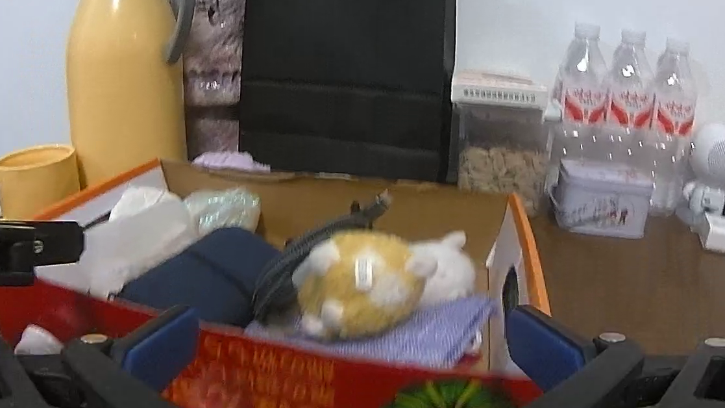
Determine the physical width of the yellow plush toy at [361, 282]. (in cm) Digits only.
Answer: 5.4
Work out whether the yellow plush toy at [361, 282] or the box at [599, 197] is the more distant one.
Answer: box
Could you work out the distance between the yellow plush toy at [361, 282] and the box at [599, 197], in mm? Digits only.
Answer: 352
